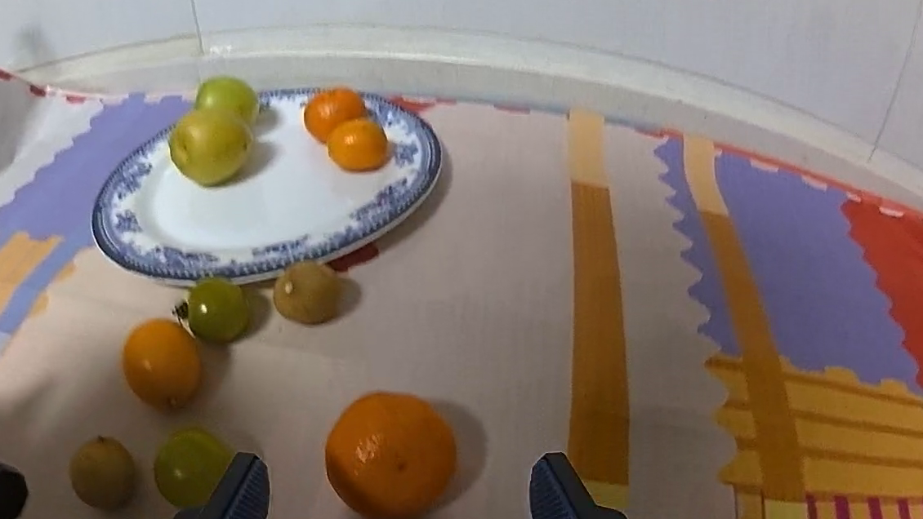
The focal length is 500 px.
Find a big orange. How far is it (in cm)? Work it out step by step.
Pixel: (390, 454)
Edges: (344, 410), (438, 504)
Span in pixels = √((438 - 344)² + (504 - 410)²) = 133 px
True span ≈ 4.0 cm
Depth = focal length · true span / span in pixels = 500 · 4.0 / 133 = 15.0 cm
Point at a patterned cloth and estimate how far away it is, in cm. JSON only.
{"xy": [800, 270], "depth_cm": 23.9}
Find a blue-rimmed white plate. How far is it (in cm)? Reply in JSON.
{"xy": [131, 246], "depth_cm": 24.3}
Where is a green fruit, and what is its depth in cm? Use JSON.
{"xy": [190, 464], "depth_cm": 14.9}
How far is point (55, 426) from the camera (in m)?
0.182
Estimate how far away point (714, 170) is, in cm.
29.7
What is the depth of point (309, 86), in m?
0.364
